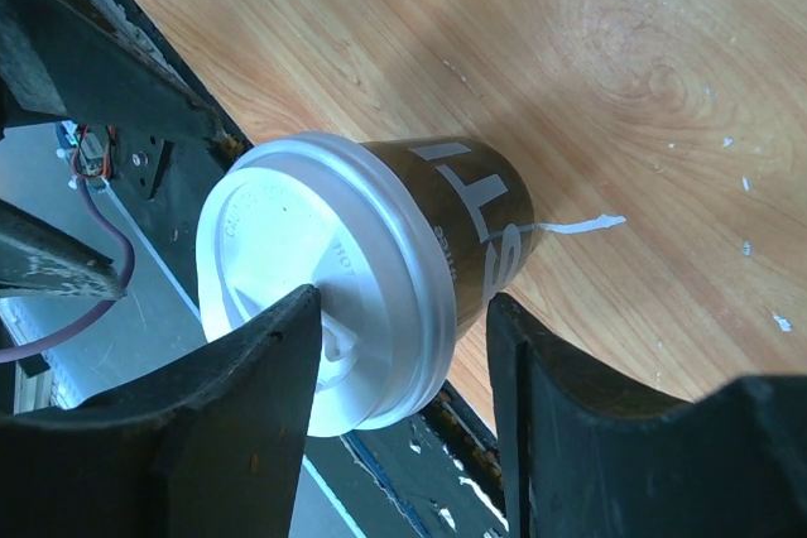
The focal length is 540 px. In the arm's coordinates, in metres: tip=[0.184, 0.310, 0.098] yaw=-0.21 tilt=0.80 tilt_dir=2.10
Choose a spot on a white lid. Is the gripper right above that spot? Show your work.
White lid: at (313, 221)
Going straight down, the gripper lands at: (403, 297)
Error right in the picture ≈ -0.012 m
Error up in the picture ≈ 0.025 m
Picture right, in the arm's axes = (cos(yaw), sin(yaw)) = (cos(-0.21), sin(-0.21)) = (0.978, -0.208)
Picture up, in the arm's axes = (-sin(yaw), cos(yaw)) = (0.208, 0.978)
Move = error right × picture right + error up × picture up = -0.012 × (0.978, -0.208) + 0.025 × (0.208, 0.978) = (-0.007, 0.027) m
New position = tip + move = (0.184, 0.310) + (-0.007, 0.027) = (0.177, 0.337) m
Length of the move = √((-0.007)² + 0.027²) = 0.028 m
Lined up (within 0.02 m)? 0.028 ≥ 0.02, so no
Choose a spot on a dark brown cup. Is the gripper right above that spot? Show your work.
Dark brown cup: at (462, 181)
Going straight down, the gripper lands at: (403, 297)
Error right in the picture ≈ -0.002 m
Error up in the picture ≈ 0.026 m
Picture right, in the arm's axes = (cos(yaw), sin(yaw)) = (cos(-0.21), sin(-0.21)) = (0.978, -0.208)
Picture up, in the arm's axes = (-sin(yaw), cos(yaw)) = (0.208, 0.978)
Move = error right × picture right + error up × picture up = -0.002 × (0.978, -0.208) + 0.026 × (0.208, 0.978) = (0.003, 0.026) m
New position = tip + move = (0.184, 0.310) + (0.003, 0.026) = (0.187, 0.336) m
Length of the move = √(0.003² + 0.026²) = 0.026 m
Lined up (within 0.02 m)? 0.026 ≥ 0.02, so no
